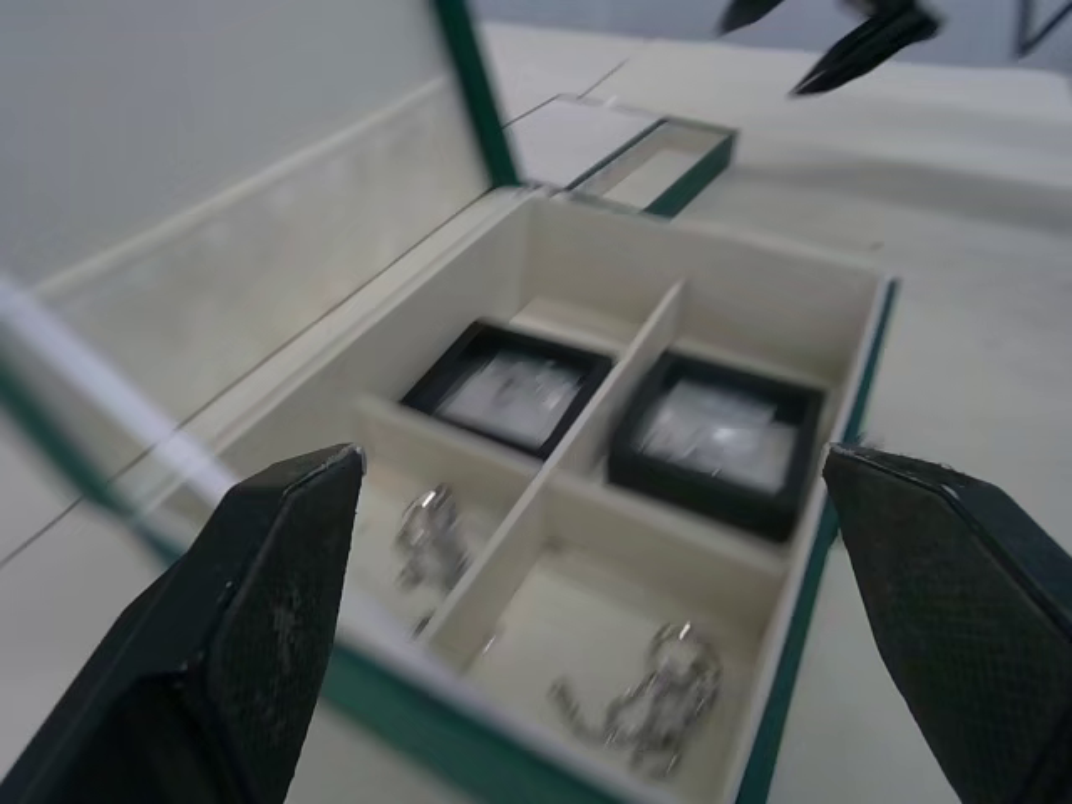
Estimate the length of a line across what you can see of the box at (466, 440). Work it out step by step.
Real size ≈ 21.2 cm
Edge pixels: (126, 221), (798, 653)
Apparent size = √((798 - 126)² + (653 - 221)²) = 799 px
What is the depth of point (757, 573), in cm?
18.8
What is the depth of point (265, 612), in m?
0.065
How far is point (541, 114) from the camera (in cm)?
50.3
